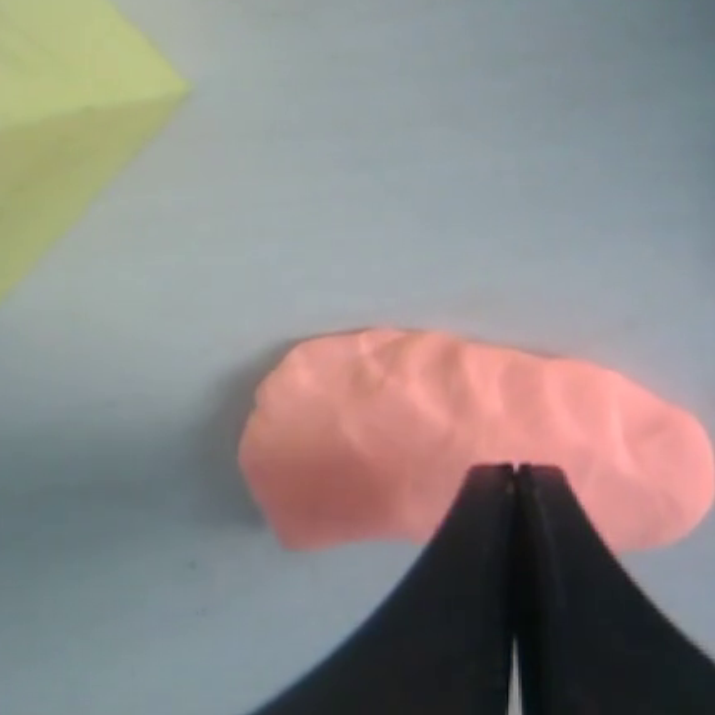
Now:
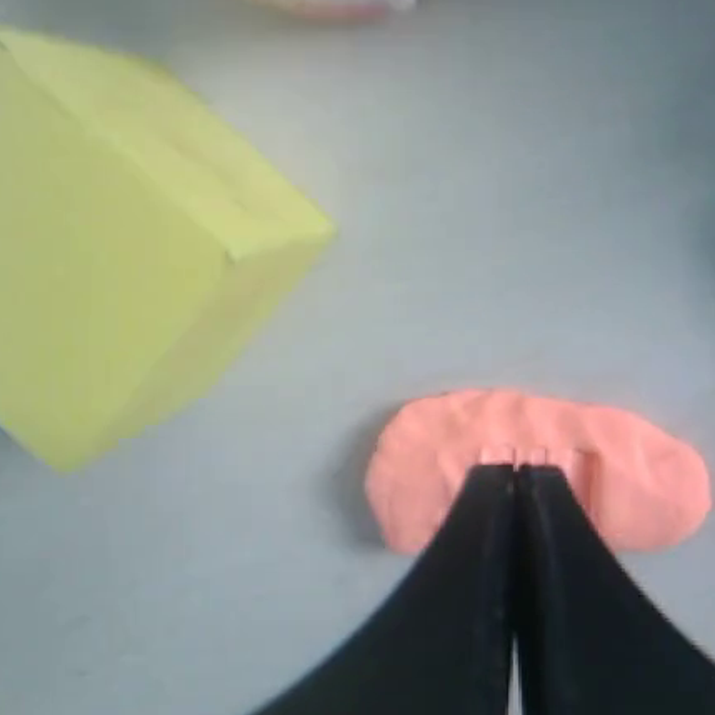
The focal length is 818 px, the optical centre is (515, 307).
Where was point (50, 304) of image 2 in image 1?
out of view
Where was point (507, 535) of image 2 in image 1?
on the gripper
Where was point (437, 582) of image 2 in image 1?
on the gripper
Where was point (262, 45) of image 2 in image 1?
out of view
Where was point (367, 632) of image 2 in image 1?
on the gripper
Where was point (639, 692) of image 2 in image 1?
on the gripper
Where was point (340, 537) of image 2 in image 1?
[198, 515]
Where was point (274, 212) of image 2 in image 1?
[67, 52]
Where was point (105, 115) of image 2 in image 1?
out of view
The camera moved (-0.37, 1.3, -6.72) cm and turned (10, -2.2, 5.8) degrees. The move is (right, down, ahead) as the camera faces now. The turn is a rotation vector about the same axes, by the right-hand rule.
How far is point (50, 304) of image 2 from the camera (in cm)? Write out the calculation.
In image 1: out of view, so can't triangulate
Depth ≈ 15.6 cm
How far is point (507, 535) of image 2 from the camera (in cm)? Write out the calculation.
In image 1: it moves with the camera, so can't triangulate
Depth ≈ 9.4 cm
